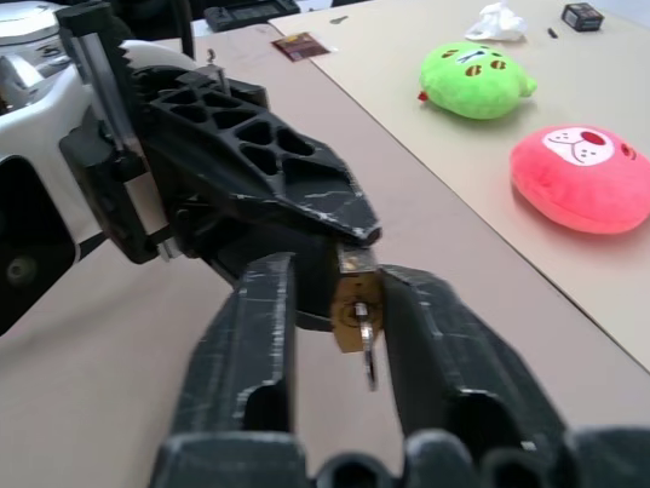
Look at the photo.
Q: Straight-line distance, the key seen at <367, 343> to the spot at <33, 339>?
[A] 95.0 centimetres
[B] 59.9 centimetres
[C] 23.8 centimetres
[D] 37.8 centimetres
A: C
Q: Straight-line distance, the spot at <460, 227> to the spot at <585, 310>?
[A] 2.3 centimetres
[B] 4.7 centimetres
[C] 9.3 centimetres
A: C
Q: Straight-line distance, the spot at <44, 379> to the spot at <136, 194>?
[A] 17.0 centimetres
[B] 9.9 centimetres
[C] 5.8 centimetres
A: A
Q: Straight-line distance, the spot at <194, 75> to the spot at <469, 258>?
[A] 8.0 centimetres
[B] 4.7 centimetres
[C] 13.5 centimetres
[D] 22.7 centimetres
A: D
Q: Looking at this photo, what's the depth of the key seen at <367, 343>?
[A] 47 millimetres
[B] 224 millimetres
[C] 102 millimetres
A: C
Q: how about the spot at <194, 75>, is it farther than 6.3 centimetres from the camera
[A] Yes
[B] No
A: A
